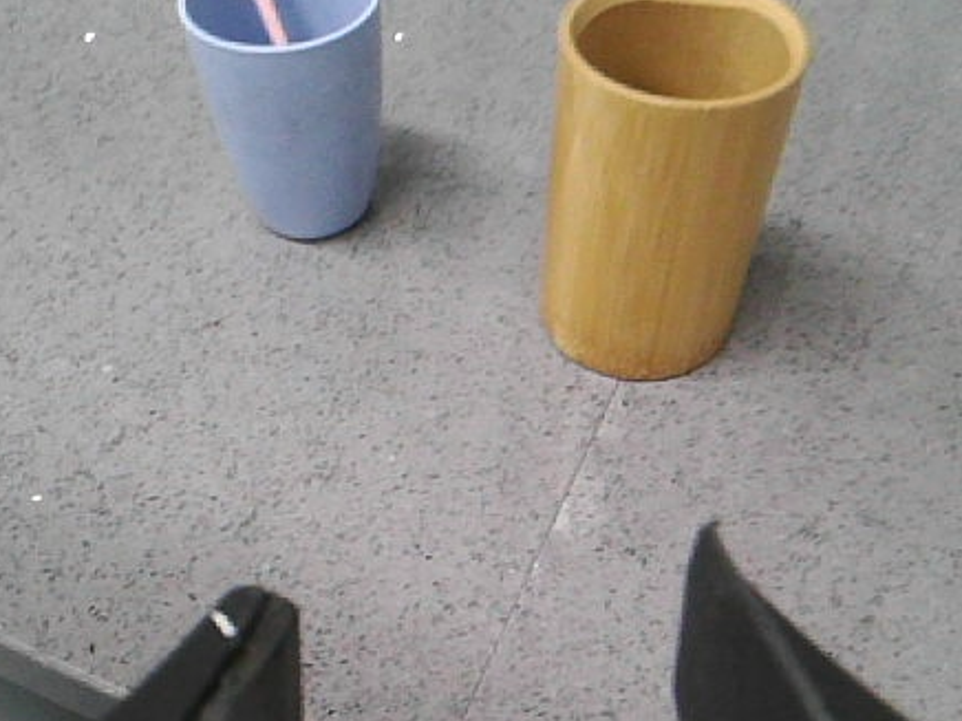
how far left or right do the fingers have to go to be in line with the blue cup located at 294,109
No need to be exact. -> Roughly 3 in to the left for the blue cup located at 294,109.
How far in front of the end effector tip, along its axis, is the bamboo holder located at 680,60? No need to be exact. -> Close to 12 in.
What's the planar correction from the current tool axis to the bamboo holder located at 680,60? No need to be exact. -> Shift it 3 in to the right and 1 in up.
Tell me how much farther the gripper must advance to line up with the blue cup located at 294,109. No need to be exact. -> 13 in in the pointing direction.
